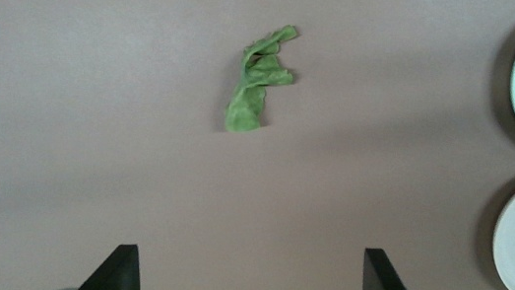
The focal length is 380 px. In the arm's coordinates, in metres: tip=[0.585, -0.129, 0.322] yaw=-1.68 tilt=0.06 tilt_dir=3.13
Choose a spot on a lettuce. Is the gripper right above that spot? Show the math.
Lettuce: at (251, 96)
Spot straight below the gripper: (266, 134)
Error right in the image ≈ -0.015 m
Error up in the image ≈ 0.052 m
Image right, in the arm's axes = (cos(yaw), sin(yaw)) = (cos(-1.68), sin(-1.68)) = (-0.109, -0.994)
Image up, in the arm's axes = (-sin(yaw), cos(yaw)) = (0.994, -0.109)
Move = error right × image right + error up × image up = -0.015 × (-0.109, -0.994) + 0.052 × (0.994, -0.109) = (0.053, 0.009) m
Target = tip + move = (0.585, -0.129) + (0.053, 0.009) = (0.638, -0.120) m
Distance to move = √(0.053² + 0.009²) = 0.054 m
Lined up (within 0.02 m)? 0.054 ≥ 0.02, so no
